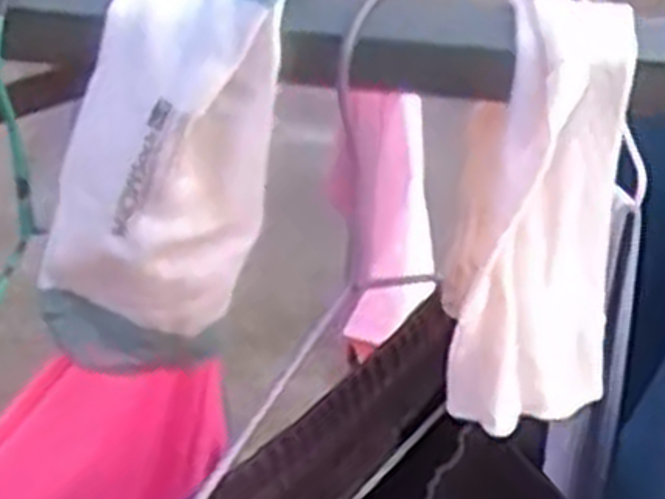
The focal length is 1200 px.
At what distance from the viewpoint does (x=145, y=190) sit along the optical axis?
411 millimetres

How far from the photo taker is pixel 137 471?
0.580 m

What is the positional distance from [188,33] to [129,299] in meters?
0.097

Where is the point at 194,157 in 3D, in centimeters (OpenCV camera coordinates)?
(-4.7, -3.1, 40.8)

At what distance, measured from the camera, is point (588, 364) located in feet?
1.474

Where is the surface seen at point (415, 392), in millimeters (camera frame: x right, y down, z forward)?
(38, 65, 551)

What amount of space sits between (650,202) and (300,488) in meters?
0.418

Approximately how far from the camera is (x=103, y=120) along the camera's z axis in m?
0.411

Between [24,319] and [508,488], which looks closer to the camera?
[24,319]

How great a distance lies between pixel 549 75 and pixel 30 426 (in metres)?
0.235

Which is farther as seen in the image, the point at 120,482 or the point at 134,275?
the point at 120,482

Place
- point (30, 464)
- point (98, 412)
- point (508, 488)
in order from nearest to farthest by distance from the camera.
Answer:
point (30, 464), point (98, 412), point (508, 488)

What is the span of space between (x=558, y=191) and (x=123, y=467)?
0.259 meters

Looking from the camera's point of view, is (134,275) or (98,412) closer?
(134,275)

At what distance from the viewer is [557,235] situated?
16.67 inches

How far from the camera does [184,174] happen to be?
16.21 inches

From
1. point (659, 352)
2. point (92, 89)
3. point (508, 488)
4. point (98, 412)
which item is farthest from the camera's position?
point (659, 352)

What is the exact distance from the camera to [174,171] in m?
0.410

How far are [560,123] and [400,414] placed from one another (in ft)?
0.629

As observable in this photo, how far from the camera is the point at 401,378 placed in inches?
21.27

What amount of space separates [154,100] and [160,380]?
219 millimetres

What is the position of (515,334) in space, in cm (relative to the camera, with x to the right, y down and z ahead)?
(6.5, 3.1, 43.6)

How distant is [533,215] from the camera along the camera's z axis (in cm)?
41.6
